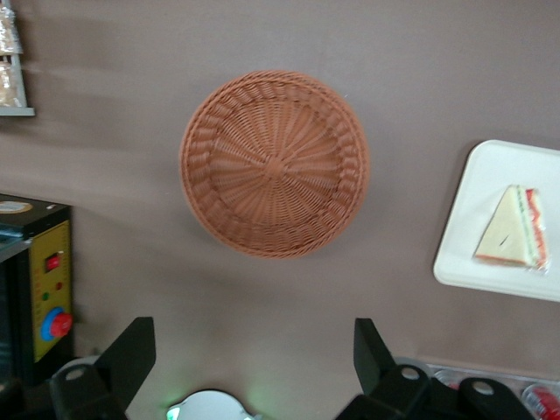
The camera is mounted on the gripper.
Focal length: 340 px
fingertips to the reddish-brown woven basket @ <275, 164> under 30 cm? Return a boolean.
false
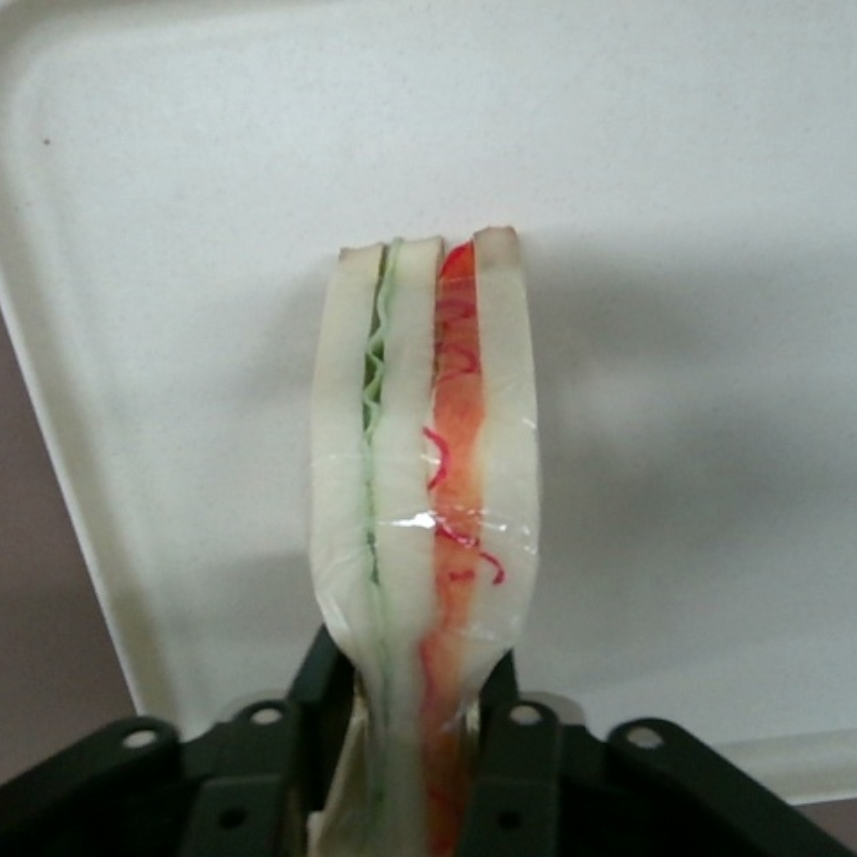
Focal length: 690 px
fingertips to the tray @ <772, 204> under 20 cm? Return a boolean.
true
